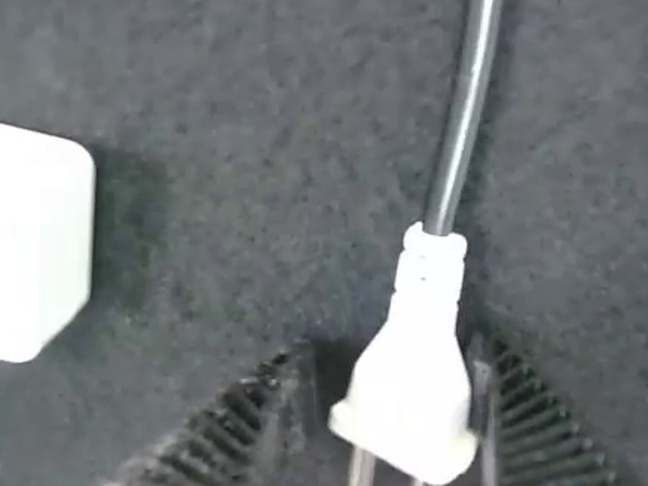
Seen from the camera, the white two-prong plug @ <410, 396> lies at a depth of ten centimetres.
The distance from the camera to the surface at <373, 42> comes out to ten centimetres.
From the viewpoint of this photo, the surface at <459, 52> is nine centimetres away.
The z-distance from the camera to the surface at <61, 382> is thirteen centimetres.
